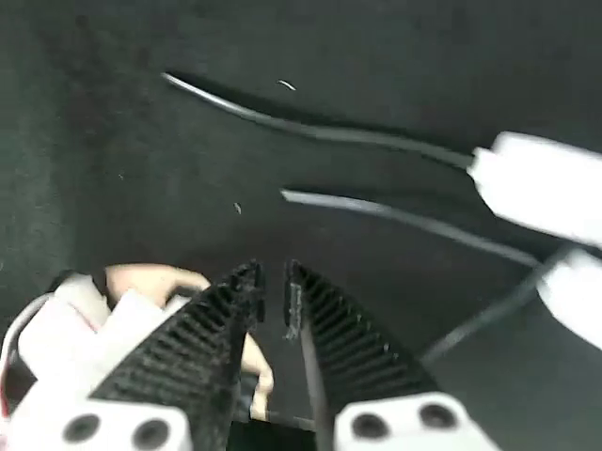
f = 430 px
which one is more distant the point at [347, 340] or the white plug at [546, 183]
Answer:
the white plug at [546, 183]
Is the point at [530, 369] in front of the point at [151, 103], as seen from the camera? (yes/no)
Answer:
no
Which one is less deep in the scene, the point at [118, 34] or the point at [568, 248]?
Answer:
the point at [118, 34]
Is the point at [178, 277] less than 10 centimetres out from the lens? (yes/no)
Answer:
no
